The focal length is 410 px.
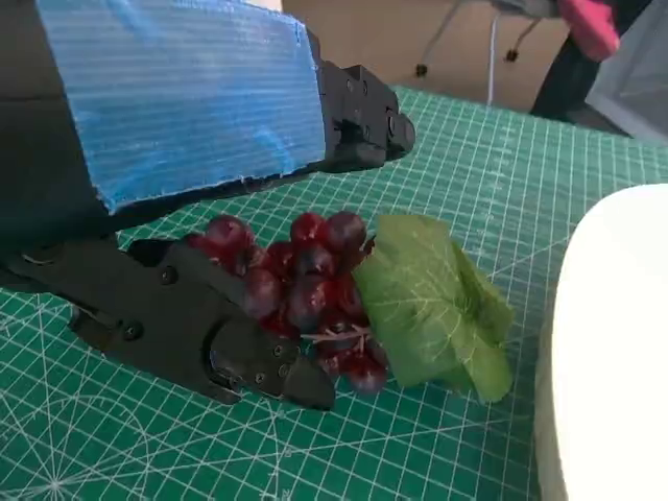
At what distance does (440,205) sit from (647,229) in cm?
11.1

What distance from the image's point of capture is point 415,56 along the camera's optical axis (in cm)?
181.9

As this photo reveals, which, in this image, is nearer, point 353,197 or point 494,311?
point 494,311

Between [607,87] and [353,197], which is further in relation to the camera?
[607,87]

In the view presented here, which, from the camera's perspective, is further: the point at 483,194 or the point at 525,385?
the point at 483,194

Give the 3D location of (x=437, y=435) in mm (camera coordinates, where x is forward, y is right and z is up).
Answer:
(176, 45, -79)

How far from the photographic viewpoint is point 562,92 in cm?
145.4

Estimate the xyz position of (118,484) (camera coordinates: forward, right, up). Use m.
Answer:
(0.166, -0.088, -0.095)

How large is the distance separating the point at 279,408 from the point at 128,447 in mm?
66

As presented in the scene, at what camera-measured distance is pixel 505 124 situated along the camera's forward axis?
0.337m

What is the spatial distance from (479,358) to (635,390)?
9.7cm

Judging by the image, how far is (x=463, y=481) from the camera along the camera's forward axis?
0.539 ft

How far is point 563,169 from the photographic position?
0.982 feet

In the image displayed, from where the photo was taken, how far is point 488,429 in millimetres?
177

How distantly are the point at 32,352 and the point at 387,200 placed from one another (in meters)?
0.215

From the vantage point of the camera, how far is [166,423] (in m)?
0.180

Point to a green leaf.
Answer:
(433, 308)

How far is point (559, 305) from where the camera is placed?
0.151 m
